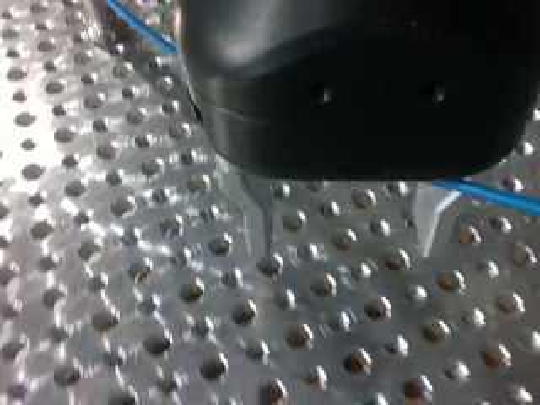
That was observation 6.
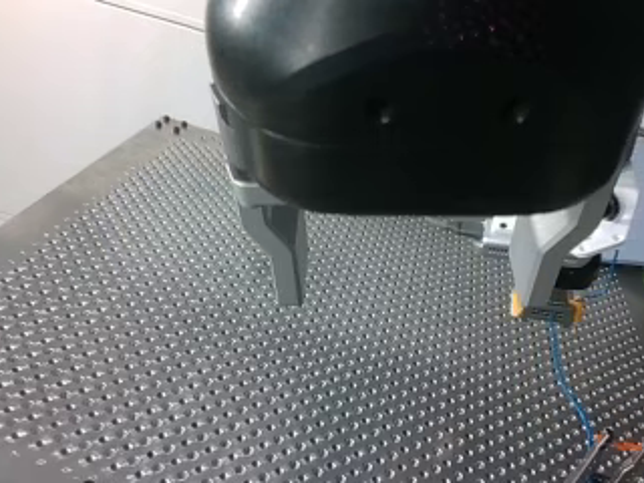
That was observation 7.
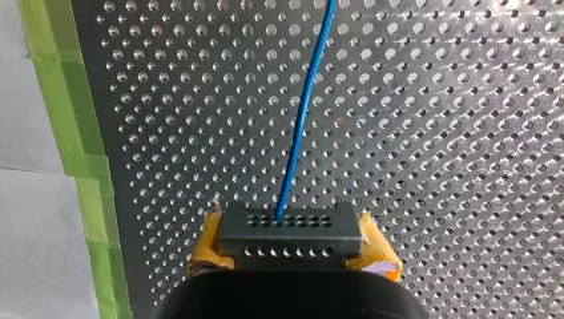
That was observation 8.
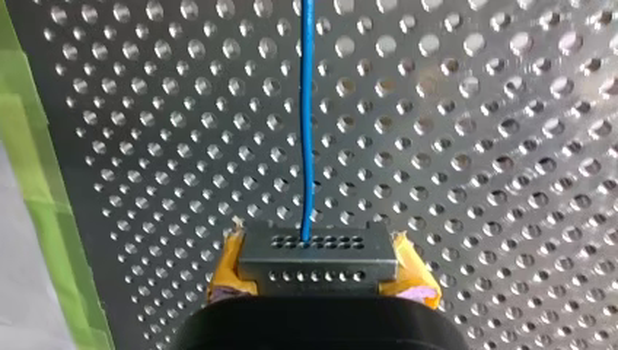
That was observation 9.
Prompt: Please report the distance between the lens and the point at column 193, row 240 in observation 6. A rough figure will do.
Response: 187mm

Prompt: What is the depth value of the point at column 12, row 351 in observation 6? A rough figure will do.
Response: 169mm

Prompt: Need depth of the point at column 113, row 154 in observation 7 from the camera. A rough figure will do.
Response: 898mm

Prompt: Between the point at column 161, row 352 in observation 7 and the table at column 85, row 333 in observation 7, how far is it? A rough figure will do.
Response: 74mm

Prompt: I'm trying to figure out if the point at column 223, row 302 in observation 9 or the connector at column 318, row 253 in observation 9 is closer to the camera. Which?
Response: the point at column 223, row 302 in observation 9

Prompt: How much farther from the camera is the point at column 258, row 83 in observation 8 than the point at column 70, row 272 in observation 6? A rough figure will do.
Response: 173mm

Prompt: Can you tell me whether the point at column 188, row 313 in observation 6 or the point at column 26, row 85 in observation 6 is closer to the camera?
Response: the point at column 188, row 313 in observation 6

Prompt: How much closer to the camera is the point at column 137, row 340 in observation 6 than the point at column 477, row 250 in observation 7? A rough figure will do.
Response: 714mm

